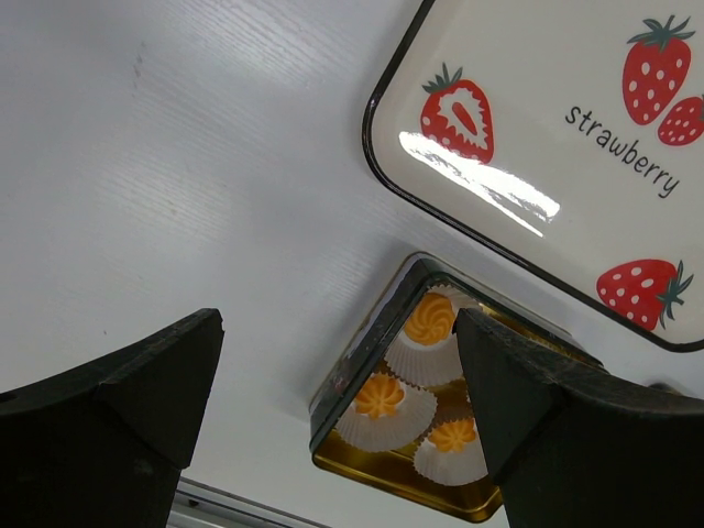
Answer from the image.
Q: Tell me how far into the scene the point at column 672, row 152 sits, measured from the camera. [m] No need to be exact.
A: Roughly 0.31 m.
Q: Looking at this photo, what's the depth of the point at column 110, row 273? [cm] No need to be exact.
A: Roughly 30 cm.
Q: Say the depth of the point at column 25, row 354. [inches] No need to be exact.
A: Roughly 13 in.
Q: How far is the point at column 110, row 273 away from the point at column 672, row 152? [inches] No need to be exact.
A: Roughly 16 in.
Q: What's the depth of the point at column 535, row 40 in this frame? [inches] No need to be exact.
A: Roughly 11 in.
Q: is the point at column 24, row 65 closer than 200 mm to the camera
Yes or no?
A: No.
